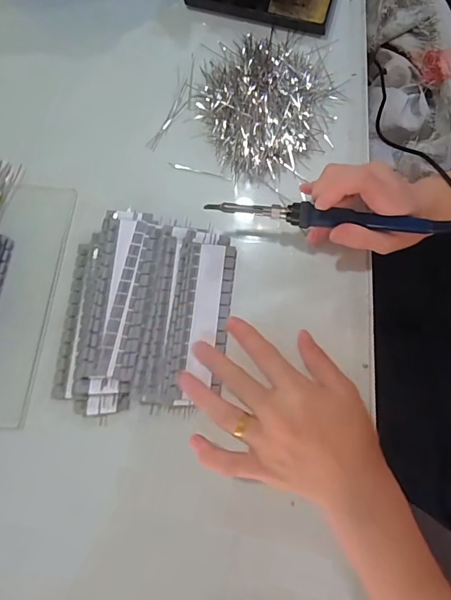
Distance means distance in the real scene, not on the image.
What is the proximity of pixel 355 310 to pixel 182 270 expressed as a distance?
0.159m

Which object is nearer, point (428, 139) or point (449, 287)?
point (449, 287)

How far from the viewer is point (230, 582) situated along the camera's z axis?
39.3 centimetres

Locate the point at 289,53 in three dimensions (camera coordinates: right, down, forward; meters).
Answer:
(0.066, -0.264, 0.410)

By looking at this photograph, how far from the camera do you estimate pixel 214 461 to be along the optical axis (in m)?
0.356

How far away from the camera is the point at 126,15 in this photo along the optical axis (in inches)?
17.52

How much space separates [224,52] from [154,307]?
268 mm

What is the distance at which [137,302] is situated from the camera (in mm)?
403

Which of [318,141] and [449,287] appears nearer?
[318,141]

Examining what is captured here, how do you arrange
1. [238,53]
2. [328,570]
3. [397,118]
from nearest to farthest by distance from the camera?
[328,570] → [238,53] → [397,118]

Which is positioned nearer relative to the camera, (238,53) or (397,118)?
(238,53)

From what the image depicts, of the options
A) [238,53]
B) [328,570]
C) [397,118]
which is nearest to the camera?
[328,570]

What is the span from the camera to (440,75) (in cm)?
71.9

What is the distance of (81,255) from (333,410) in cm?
25.6

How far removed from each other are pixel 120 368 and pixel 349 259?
8.31 inches

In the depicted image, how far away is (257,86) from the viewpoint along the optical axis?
0.405 m

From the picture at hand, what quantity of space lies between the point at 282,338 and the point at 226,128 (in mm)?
208

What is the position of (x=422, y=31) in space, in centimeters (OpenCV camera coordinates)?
(41.1, -56.3, 74.4)

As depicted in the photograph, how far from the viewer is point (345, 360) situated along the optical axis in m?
0.391

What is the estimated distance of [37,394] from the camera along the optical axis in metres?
0.435

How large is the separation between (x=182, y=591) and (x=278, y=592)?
0.069m

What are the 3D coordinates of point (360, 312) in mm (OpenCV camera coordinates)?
(124, 8, 392)

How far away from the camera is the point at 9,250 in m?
0.443
